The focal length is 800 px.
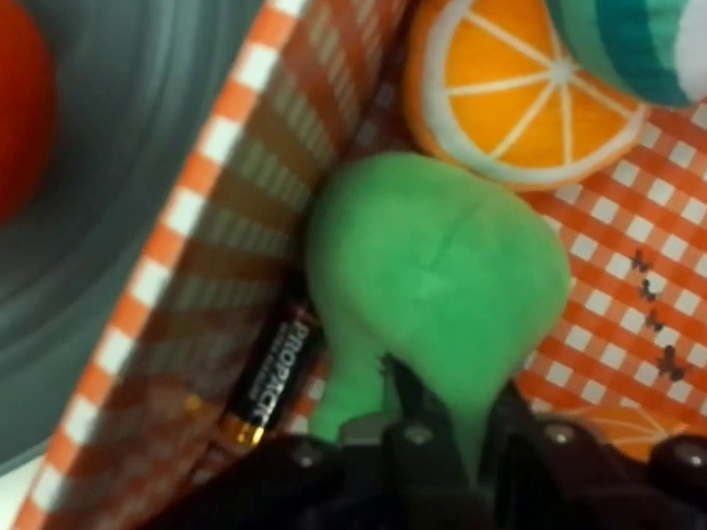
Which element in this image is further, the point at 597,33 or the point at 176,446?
the point at 176,446

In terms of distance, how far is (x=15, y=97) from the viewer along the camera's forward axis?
14.2 centimetres

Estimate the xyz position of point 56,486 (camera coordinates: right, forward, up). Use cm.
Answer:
(-4.2, 10.9, -3.1)

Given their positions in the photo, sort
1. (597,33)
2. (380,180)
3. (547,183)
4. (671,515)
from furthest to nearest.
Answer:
(547,183) > (380,180) > (597,33) > (671,515)

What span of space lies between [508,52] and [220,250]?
3.06 inches

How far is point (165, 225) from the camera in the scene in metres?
0.11

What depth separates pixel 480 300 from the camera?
0.15m

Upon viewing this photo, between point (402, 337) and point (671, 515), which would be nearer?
point (671, 515)

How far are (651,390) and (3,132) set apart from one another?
0.565ft

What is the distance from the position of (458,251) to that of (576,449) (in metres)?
0.04

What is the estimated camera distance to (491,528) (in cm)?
9.7

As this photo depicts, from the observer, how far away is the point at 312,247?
6.61 inches

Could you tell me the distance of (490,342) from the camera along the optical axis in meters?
0.15

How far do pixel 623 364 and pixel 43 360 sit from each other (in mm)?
149

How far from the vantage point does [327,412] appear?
171 mm

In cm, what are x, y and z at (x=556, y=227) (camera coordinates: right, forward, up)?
(5.2, 21.2, 1.0)

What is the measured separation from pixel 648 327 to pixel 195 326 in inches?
5.29

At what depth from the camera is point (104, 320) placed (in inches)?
7.36

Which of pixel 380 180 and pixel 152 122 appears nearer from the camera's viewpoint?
pixel 380 180

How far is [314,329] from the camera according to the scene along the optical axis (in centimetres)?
20.0

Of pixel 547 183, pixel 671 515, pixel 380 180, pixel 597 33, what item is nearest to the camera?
pixel 671 515

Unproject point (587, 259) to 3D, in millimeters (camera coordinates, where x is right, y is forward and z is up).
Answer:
(60, 213, 1)
